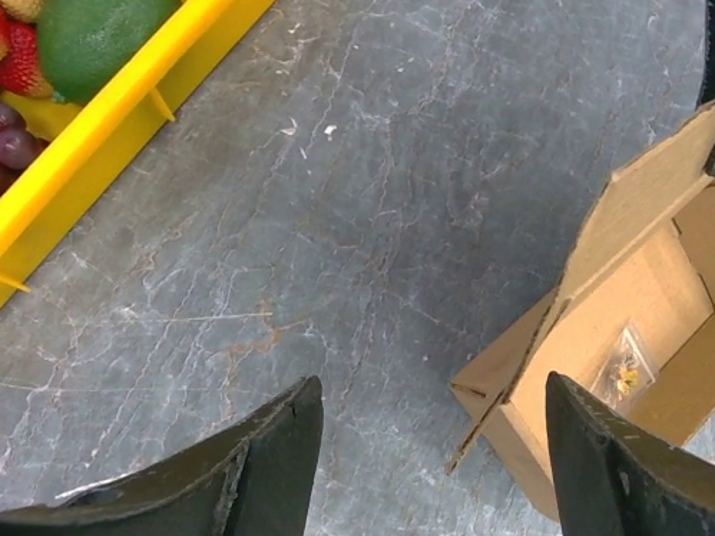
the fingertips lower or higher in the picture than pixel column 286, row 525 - higher
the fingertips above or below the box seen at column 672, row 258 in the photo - below
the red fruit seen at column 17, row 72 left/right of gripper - left
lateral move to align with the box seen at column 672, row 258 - 5.8 inches to the right
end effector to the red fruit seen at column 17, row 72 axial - 8.3 inches
